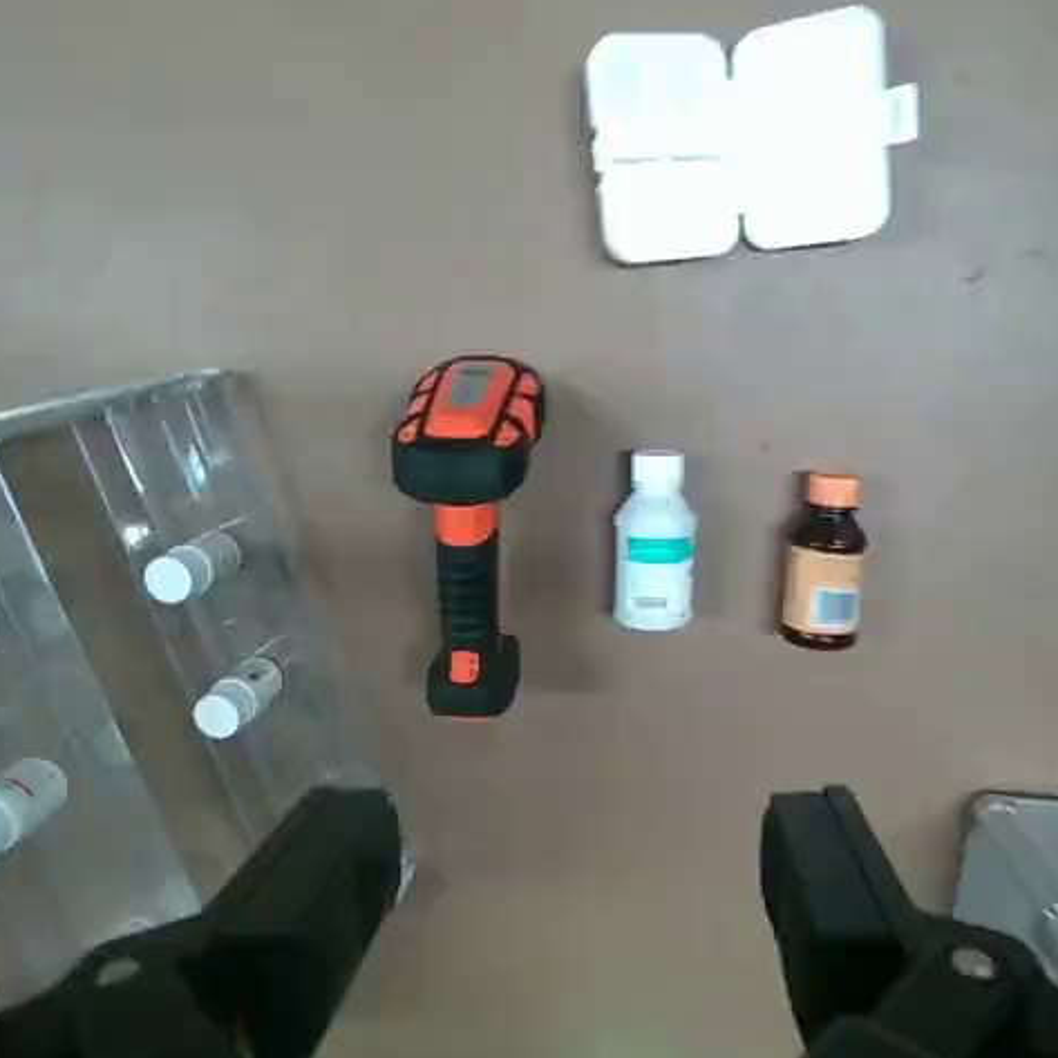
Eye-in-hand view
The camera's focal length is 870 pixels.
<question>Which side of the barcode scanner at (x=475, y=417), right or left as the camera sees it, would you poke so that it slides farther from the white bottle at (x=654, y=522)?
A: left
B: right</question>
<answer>B</answer>
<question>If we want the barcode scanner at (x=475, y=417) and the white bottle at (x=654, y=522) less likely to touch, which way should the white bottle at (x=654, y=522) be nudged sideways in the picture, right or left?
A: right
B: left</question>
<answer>A</answer>
